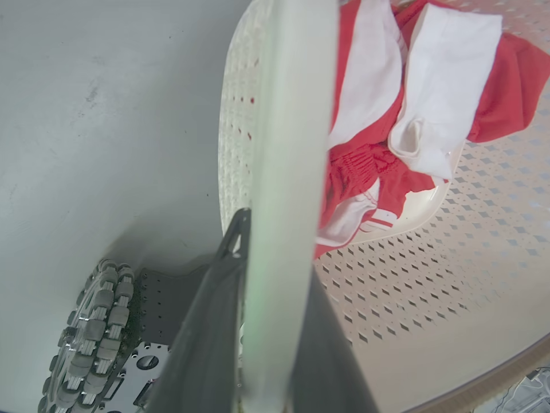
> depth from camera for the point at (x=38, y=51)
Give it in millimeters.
216 millimeters
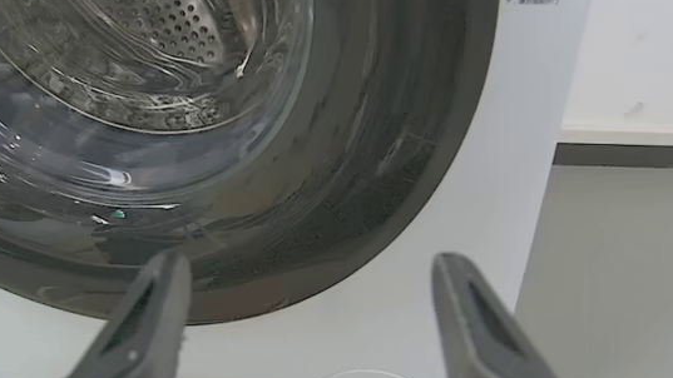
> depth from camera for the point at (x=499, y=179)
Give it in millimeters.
432 millimeters
